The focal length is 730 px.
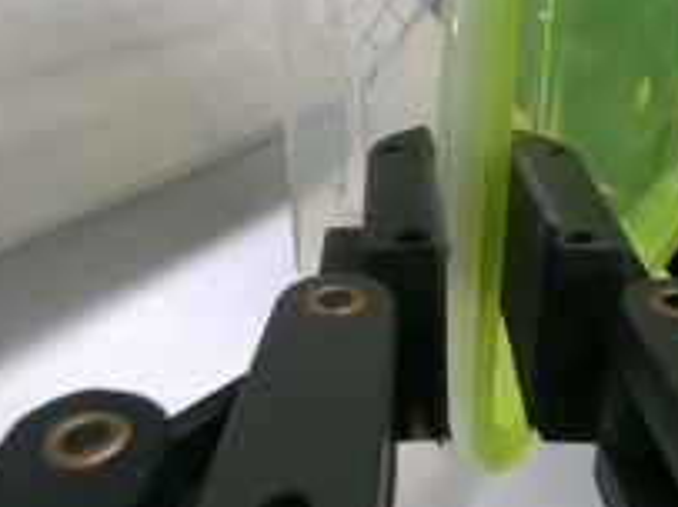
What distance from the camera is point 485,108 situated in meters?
0.099

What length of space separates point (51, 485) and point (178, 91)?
0.334 m

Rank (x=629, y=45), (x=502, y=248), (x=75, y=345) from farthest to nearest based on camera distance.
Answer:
1. (x=75, y=345)
2. (x=629, y=45)
3. (x=502, y=248)

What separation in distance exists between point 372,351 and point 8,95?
306 millimetres

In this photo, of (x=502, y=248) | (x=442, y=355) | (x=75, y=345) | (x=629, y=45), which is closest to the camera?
(x=442, y=355)

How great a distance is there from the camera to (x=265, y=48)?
1.381 feet

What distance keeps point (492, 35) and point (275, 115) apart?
306mm

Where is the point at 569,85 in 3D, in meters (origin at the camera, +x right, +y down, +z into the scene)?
(0.061, -0.045, 0.184)

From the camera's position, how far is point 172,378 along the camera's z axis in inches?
12.11

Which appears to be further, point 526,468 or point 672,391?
point 526,468

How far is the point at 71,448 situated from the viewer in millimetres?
62

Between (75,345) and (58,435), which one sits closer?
(58,435)

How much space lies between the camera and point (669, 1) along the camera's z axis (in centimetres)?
18.4

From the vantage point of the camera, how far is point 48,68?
343 millimetres

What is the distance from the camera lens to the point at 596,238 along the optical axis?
0.265 ft

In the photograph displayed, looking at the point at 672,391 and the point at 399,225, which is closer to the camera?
the point at 672,391

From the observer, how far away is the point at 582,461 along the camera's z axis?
0.388 m

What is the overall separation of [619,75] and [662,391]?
0.485ft

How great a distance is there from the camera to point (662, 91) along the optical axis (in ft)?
0.644

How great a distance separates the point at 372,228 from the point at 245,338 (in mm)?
253

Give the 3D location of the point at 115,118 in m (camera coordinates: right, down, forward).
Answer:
(-0.102, -0.063, 0.346)

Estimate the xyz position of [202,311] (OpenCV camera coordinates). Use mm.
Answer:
(-59, 25, 330)

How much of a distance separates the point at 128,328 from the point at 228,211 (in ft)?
0.263
